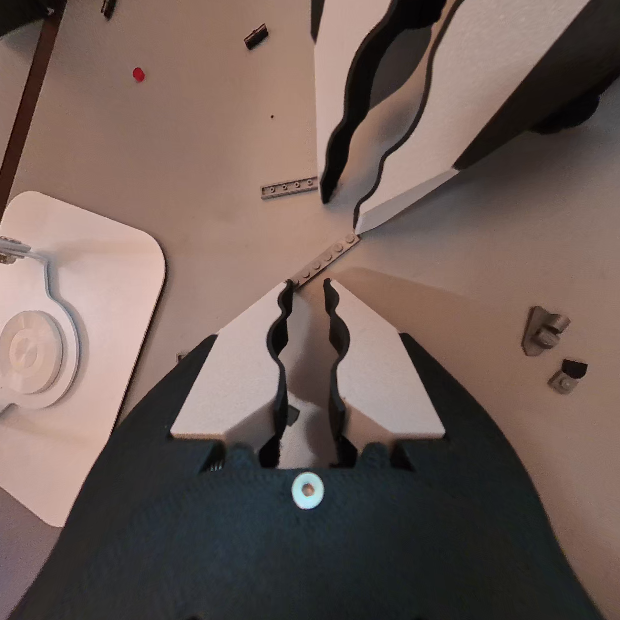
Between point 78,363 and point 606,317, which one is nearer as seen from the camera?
point 606,317

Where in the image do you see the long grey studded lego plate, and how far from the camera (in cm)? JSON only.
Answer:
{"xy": [324, 260], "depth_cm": 15.2}

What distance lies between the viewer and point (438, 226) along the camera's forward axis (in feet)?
0.462

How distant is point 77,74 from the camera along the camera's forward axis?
0.676ft

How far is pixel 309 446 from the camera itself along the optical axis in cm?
15.3

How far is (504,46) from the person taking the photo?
0.212 feet

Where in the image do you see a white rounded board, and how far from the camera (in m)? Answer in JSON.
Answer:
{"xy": [134, 268], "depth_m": 0.183}

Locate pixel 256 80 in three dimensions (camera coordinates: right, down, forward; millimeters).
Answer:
(-35, -149, 169)

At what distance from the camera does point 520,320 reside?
13.0cm

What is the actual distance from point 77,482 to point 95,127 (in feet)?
0.868

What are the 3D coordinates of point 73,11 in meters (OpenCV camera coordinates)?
(-0.190, -0.240, 0.209)

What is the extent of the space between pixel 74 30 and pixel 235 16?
0.146 metres

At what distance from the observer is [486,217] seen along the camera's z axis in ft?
0.444

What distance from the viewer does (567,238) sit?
4.99 inches

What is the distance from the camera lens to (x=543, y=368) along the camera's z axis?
127 mm

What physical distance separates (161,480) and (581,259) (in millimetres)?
186

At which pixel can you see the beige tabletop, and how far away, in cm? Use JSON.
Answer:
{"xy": [201, 134], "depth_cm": 17.8}

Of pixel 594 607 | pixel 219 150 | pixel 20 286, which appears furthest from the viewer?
pixel 20 286

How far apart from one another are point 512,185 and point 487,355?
0.088 m

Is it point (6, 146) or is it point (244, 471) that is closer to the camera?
point (244, 471)
